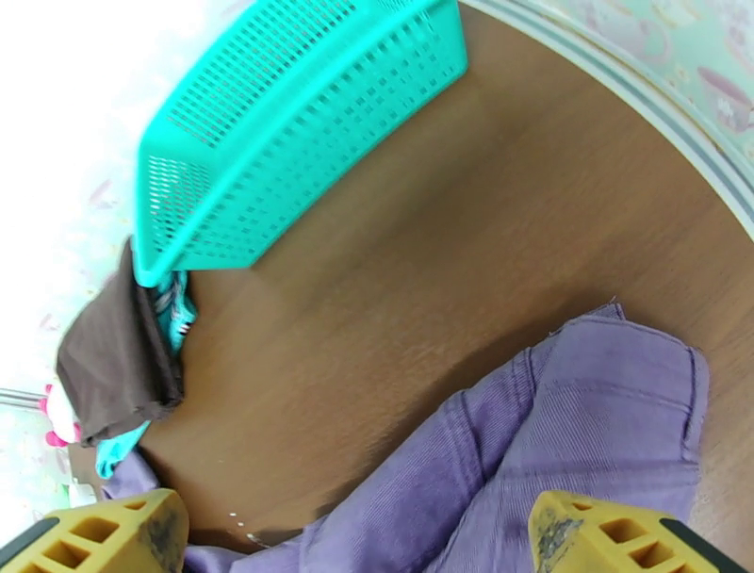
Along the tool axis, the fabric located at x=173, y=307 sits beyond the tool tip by 30 cm.
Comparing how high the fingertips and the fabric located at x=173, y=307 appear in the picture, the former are lower.
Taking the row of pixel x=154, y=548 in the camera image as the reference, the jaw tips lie above it.
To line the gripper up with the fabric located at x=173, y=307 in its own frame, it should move 22 cm left and 9 cm down.
